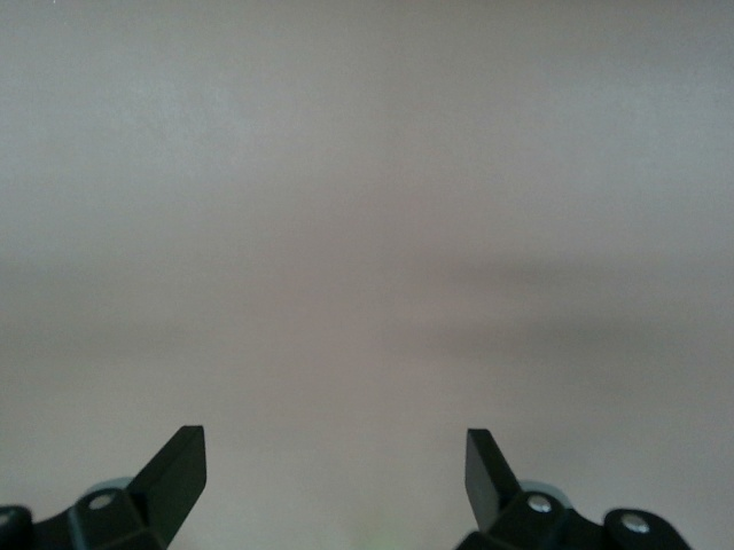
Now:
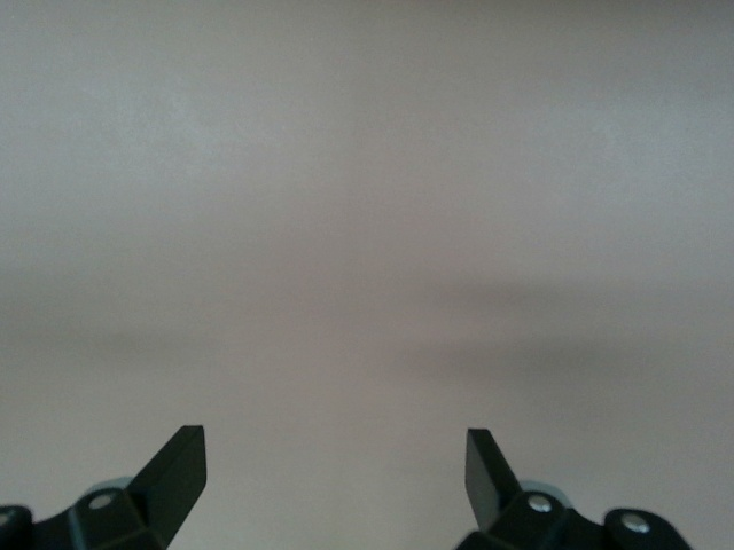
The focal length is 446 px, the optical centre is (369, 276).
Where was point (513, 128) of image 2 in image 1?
[543, 108]
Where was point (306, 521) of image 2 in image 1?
[352, 489]
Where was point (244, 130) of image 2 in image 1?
[284, 120]
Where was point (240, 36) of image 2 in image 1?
[277, 29]
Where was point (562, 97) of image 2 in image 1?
[591, 75]
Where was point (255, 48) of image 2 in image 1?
[291, 41]
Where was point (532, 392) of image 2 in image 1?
[565, 362]
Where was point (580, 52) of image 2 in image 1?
[609, 29]
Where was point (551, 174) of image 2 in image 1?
[580, 151]
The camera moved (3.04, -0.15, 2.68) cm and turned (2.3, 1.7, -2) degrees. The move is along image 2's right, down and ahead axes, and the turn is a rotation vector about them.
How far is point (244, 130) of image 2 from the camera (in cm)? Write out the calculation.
Match in image 1: (284, 120)
Lens distortion: small
With the camera's turn undone = (284, 120) rotated by (-2.3, -1.7, 2) degrees = (277, 136)
Shift in x = 277 - 244 = 33 px
Pixels from centre = 277 - 369 = -92 px
Depth = (focal length * move right - pixels from centre * move ahead) / shift = (446 * 3.04 - (-92) * 2.68) / 33 = (1355.84 - (-246.56)) / 33 = 1602.4 / 33 = 48.6 cm
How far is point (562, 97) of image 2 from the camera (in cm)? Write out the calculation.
Match in image 1: (591, 75)
Lens distortion: small
With the camera's turn undone = (591, 75) rotated by (-2.3, -1.7, 2) degrees = (578, 106)
Shift in x = 578 - 562 = 16 px
Pixels from centre = 578 - 369 = 209 px
Depth = (focal length * move right - pixels from centre * move ahead) / shift = (446 * 3.04 - 209 * 2.68) / 16 = (1355.84 - 560.12) / 16 = 795.72 / 16 = 49.7 cm
